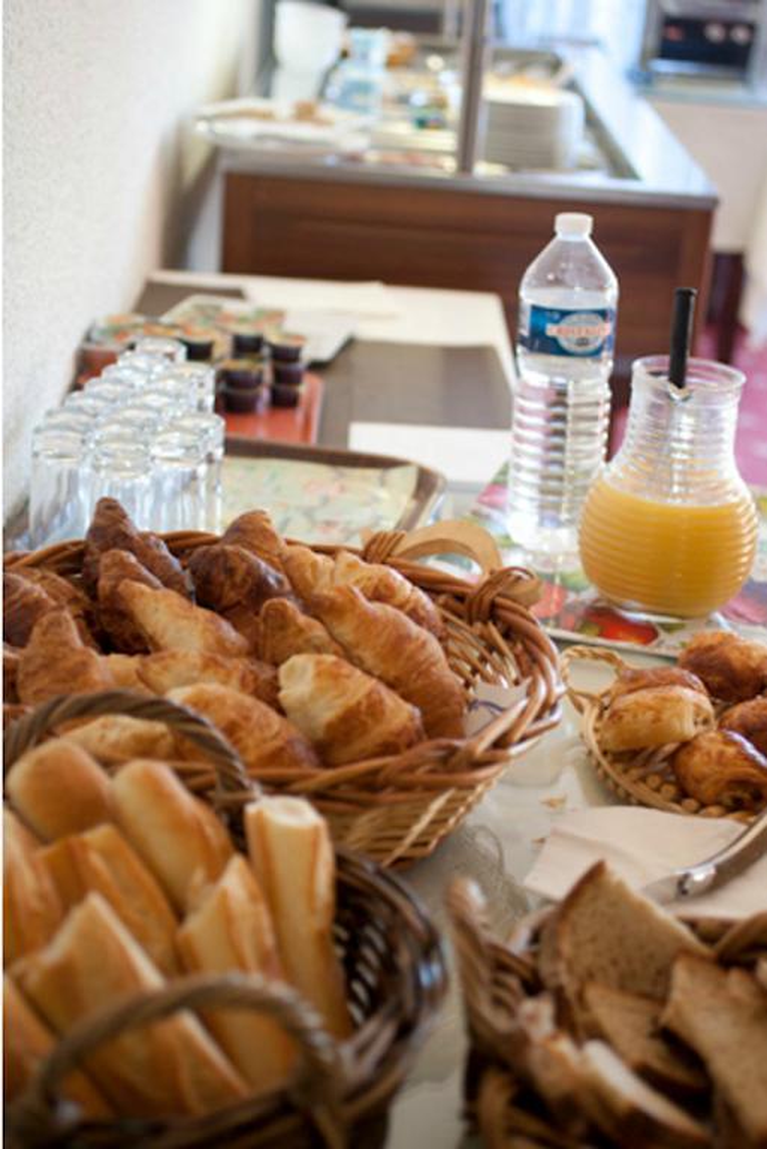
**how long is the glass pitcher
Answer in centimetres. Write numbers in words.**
Twenty-one centimetres.

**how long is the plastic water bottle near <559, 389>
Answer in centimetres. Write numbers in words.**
Thirty-three centimetres.

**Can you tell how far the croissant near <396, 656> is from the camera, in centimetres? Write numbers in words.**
One hundred fifty-four centimetres.

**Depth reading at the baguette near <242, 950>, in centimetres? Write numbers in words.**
One hundred eighteen centimetres.

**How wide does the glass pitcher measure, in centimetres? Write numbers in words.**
Thirteen centimetres.

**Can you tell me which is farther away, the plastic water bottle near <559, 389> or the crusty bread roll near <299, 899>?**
The plastic water bottle.

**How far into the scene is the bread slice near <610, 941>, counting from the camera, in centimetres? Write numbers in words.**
One hundred thirty-two centimetres.

